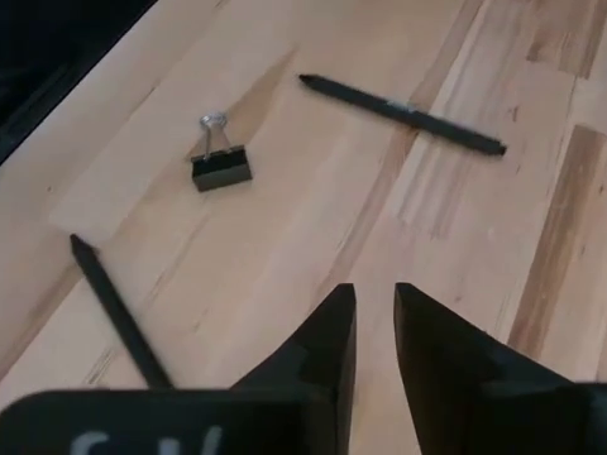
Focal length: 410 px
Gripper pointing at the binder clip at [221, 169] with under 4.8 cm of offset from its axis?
no
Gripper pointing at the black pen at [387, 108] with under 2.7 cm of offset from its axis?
no
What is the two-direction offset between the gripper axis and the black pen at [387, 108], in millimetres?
Move the gripper 19 mm to the right and 35 mm up.
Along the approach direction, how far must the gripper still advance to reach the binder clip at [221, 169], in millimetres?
136 mm along the approach axis.
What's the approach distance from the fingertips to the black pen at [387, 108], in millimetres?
Estimated 173 mm.
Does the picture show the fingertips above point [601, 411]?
Yes.
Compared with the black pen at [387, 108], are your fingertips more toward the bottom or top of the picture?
The fingertips are nearer the bottom of the picture than the black pen at [387, 108].
